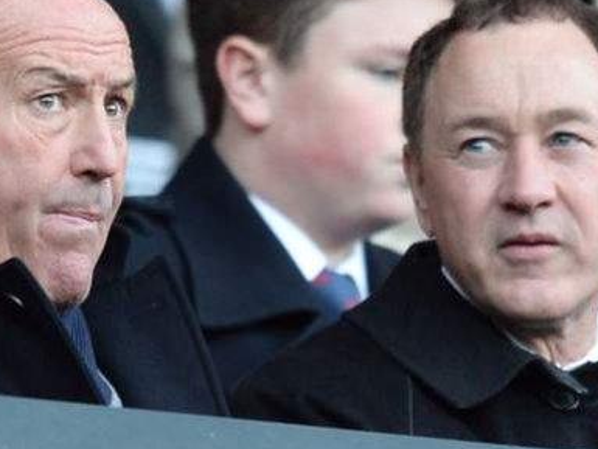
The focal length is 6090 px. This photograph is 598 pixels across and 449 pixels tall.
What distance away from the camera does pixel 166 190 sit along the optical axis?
32.8 ft

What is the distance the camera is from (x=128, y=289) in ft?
26.9

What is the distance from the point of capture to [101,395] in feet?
25.0

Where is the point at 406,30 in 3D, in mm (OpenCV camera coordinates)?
(181, -327, 10259)

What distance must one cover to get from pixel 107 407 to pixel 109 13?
1.84 metres

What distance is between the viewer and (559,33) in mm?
8261

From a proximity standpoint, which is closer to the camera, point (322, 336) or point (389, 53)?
point (322, 336)

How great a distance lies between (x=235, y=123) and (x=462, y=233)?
86.6 inches

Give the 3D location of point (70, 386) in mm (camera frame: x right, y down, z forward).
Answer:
(-281, 199, 7498)

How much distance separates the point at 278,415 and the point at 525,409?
13.0 inches

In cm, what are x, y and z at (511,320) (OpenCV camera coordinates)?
(28, 13, 810)

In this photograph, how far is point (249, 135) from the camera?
401 inches

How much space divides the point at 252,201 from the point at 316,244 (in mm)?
174

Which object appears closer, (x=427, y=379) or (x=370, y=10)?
(x=427, y=379)

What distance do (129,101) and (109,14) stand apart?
0.41 feet

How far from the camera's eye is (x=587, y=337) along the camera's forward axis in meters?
8.26

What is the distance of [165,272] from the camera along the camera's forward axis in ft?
27.3

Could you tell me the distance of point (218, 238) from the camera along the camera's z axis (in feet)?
31.9

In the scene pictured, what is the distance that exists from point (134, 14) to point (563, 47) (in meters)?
3.40

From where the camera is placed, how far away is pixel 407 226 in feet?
40.7
